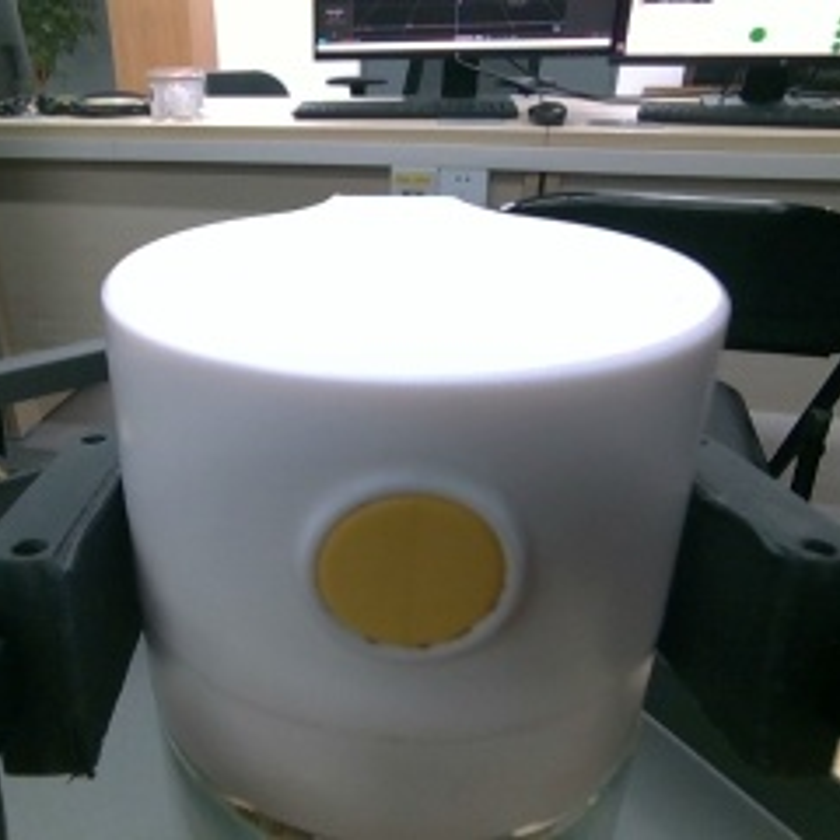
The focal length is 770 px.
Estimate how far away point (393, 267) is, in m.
0.076
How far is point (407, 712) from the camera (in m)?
0.070
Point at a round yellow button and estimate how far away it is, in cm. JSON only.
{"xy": [407, 582], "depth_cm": 6.3}
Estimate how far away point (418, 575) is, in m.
0.063
